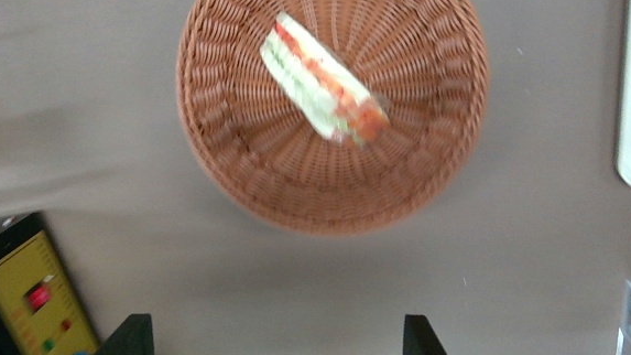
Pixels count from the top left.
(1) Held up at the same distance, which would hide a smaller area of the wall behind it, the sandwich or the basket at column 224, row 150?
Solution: the sandwich
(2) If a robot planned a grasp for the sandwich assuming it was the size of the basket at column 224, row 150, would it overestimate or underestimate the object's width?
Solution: overestimate
